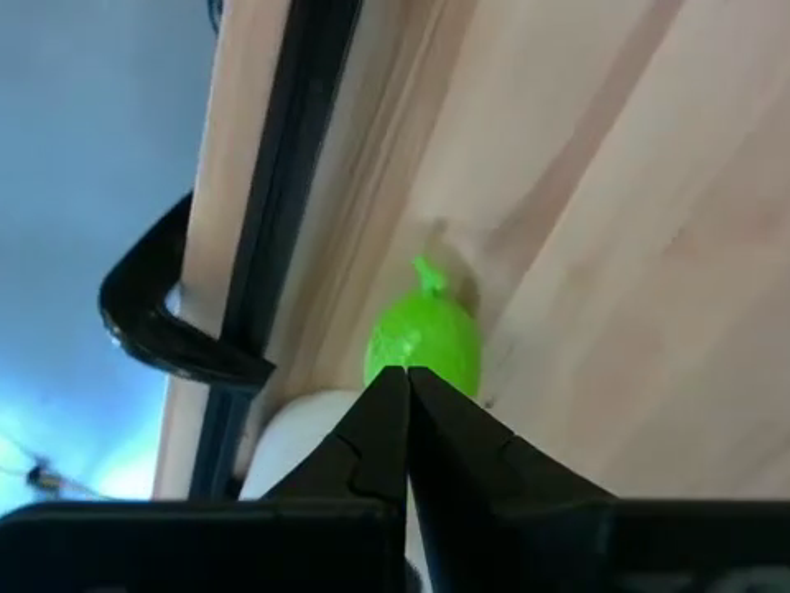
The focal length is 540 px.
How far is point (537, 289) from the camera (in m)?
0.221
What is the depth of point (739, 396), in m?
0.235
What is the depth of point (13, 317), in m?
1.335
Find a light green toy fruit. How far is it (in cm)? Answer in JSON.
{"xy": [425, 331], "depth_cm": 20.9}
